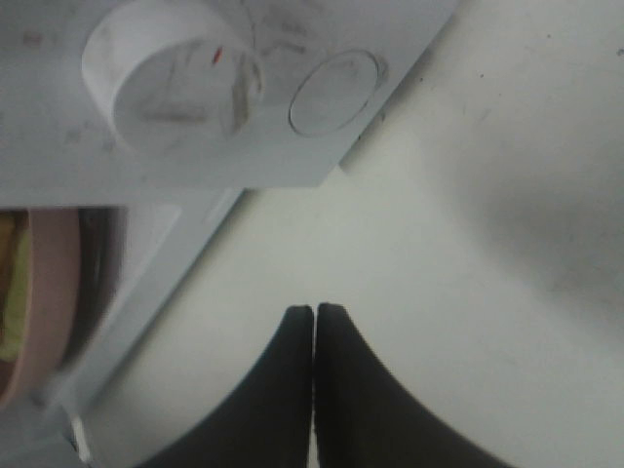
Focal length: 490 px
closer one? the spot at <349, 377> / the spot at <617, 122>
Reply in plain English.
Closer: the spot at <349, 377>
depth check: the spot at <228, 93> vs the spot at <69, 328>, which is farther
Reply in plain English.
That would be the spot at <69, 328>.
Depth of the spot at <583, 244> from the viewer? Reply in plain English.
Around 0.158 m.
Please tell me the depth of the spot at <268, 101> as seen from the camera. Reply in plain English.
Around 0.147 m.
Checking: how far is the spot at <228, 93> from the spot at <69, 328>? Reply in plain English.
Around 0.225 m.
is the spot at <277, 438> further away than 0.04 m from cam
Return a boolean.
True
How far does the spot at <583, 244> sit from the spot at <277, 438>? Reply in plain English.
Best guess: 0.132 m.
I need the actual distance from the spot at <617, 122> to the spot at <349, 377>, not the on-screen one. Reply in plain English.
Best guess: 0.123 m.
